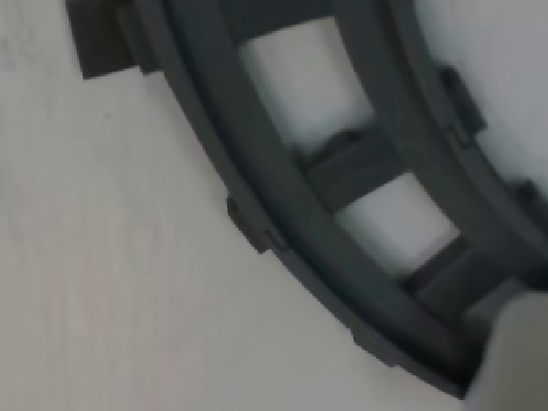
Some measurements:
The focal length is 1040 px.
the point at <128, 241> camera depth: 13.0 cm
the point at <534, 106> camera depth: 12.8 cm
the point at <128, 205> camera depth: 12.7 cm
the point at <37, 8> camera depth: 11.2 cm
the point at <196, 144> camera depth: 12.3 cm
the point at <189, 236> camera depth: 13.0 cm
